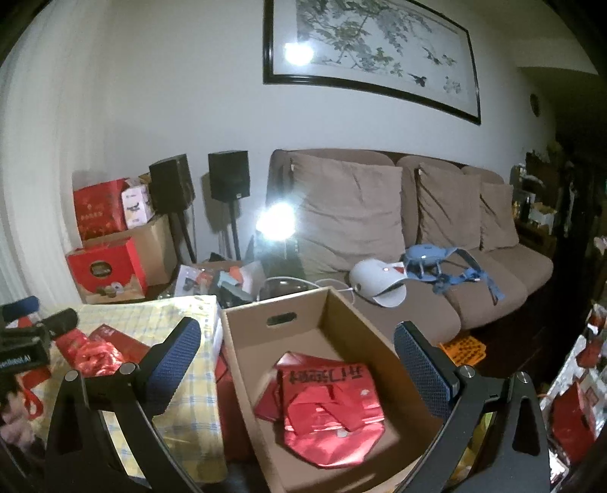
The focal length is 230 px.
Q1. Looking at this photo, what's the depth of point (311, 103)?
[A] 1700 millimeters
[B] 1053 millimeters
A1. B

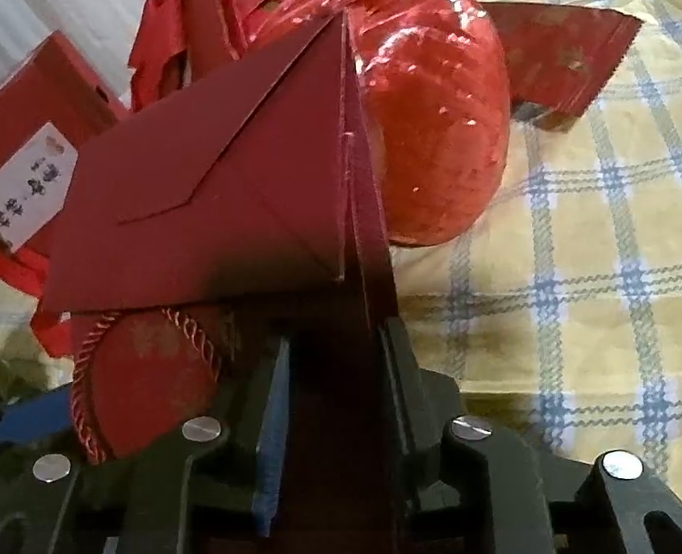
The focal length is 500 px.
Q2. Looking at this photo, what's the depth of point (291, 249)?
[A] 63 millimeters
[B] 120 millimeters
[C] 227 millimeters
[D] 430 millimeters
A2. B

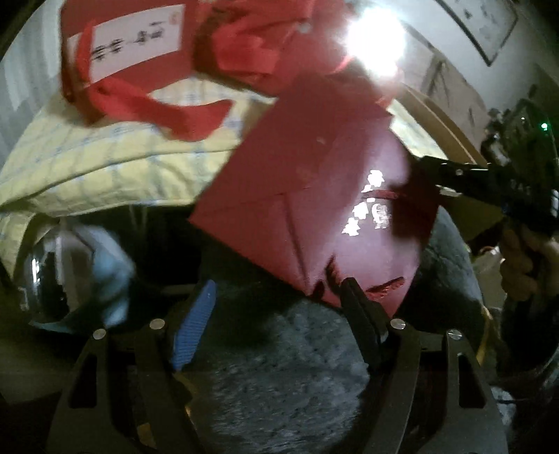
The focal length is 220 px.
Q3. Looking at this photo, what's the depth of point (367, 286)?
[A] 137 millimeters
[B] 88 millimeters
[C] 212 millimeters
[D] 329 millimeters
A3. A

